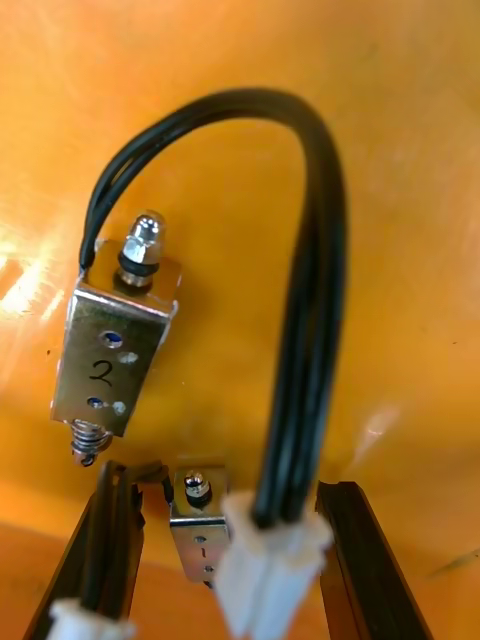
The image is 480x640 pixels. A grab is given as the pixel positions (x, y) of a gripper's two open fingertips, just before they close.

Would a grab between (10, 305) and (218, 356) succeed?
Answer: Yes

